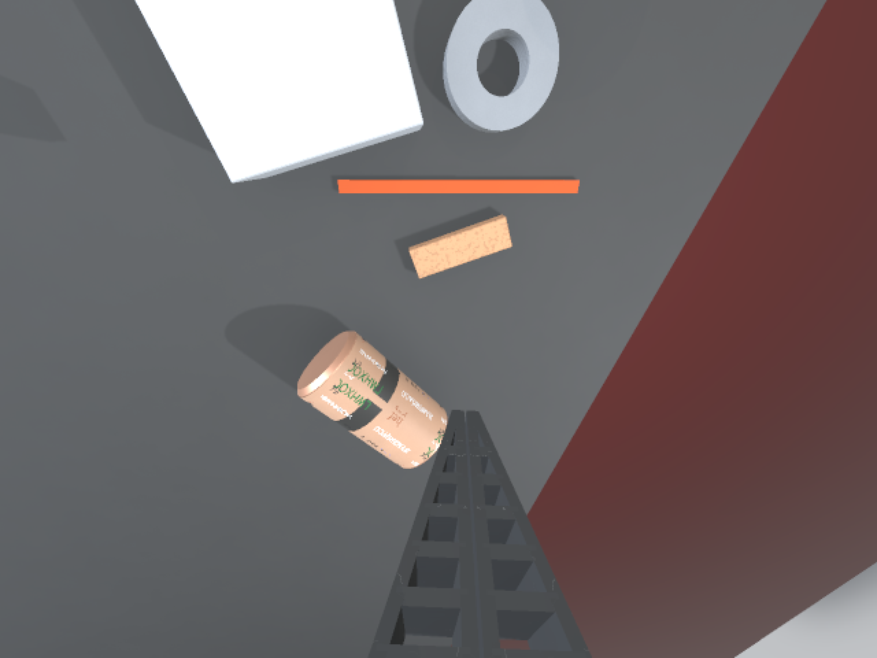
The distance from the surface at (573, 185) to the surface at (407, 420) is 222 mm.
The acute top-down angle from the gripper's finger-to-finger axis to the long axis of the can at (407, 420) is 48 degrees.
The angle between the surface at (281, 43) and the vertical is 90 degrees.
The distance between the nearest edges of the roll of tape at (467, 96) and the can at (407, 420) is 170 mm.
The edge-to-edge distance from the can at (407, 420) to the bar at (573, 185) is 104 mm.
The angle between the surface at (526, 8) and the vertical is 90 degrees.
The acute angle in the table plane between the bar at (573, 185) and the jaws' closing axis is 2 degrees.
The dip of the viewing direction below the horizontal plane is 62 degrees.
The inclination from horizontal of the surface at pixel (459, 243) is 1 degree.
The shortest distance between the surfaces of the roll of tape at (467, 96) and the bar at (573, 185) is 30 mm.
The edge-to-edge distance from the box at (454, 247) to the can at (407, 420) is 67 mm.
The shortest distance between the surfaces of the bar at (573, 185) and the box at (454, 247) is 16 mm.
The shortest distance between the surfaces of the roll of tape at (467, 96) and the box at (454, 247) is 55 mm.
